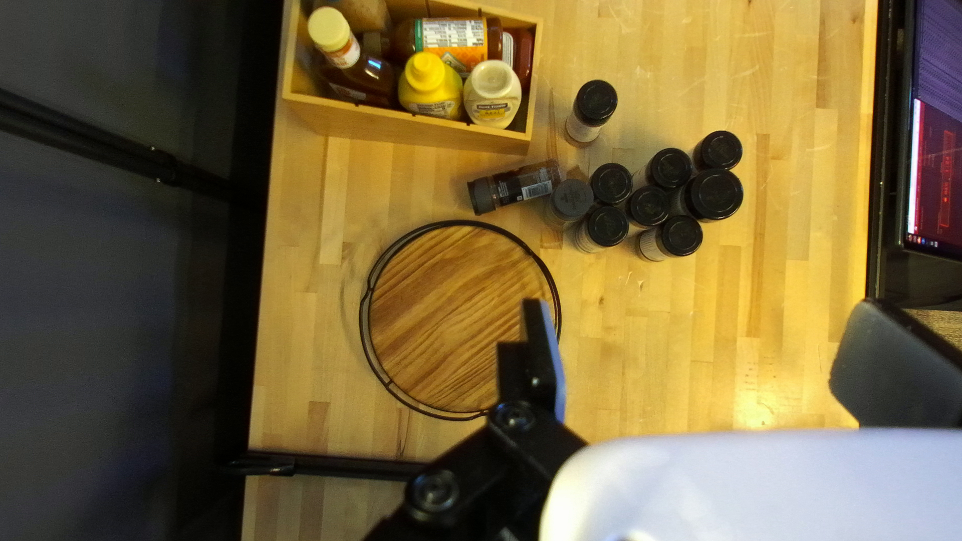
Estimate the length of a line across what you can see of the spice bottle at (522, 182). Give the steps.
Real size ≈ 11.1 cm
Edge pixels: (470, 199), (559, 172)
Size in pixels = √((559 − 470)² + (199 − 172)²) = 93 px
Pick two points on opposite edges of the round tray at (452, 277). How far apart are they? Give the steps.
Real size ≈ 24.5 cm
Edge pixels: (384, 384), (523, 242)
Size in pixels = √((523 − 384)² + (384 − 242)²) = 199 px
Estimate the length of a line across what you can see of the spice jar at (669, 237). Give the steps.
Real size ≈ 3.9 cm
Edge pixels: (666, 221), (673, 257)
Size in pixels = √((673 − 666)² + (257 − 221)²) = 37 px
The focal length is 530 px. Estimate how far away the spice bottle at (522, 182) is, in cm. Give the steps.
Depth = focal length × real size ÷ size in pixels = 530 × 11.1 ÷ 93 = 63.3 cm
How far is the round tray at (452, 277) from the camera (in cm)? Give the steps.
Depth = focal length × real size ÷ size in pixels = 530 × 24.5 ÷ 199 = 65.3 cm
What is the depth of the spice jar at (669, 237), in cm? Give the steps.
Depth = focal length × real size ÷ size in pixels = 530 × 3.9 ÷ 37 = 55.9 cm
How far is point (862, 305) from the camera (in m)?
0.141
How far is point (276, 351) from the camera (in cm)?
67.5
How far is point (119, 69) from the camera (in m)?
0.638
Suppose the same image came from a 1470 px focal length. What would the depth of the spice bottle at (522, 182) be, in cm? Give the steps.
Depth = focal length × real size ÷ size in pixels = 1470 × 11.1 ÷ 93 = 175.5 cm
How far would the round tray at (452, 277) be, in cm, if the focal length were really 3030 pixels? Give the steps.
Depth = focal length × real size ÷ size in pixels = 3030 × 24.5 ÷ 199 = 373.0 cm
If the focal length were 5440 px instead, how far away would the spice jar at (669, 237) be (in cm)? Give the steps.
Depth = focal length × real size ÷ size in pixels = 5440 × 3.9 ÷ 37 = 573.4 cm
